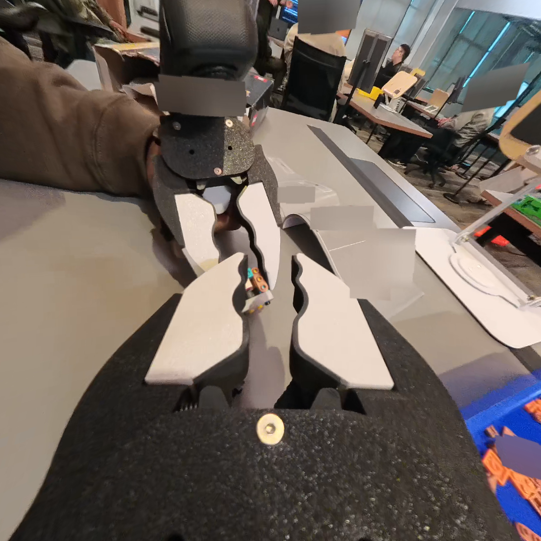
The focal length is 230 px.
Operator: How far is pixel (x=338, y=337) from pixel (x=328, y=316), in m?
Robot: 0.010
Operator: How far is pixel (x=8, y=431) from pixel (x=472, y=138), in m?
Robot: 4.262
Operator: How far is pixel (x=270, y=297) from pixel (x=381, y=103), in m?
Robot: 3.436
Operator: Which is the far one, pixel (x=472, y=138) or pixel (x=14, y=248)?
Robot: pixel (x=472, y=138)
